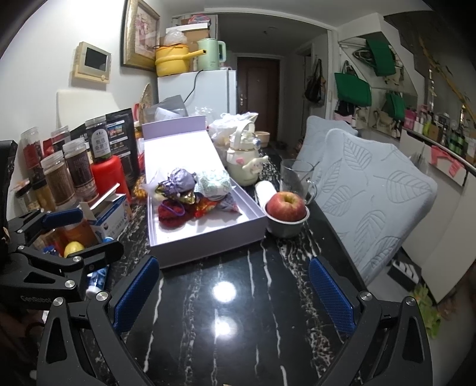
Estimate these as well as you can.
1. If a background remover erased everything farther away than the nearer of the apple and the white kettle, would the apple survive?
yes
2. Suppose you list the objects from nearest to farthest relative to the camera. Is the white kettle listed earlier than the apple?
no
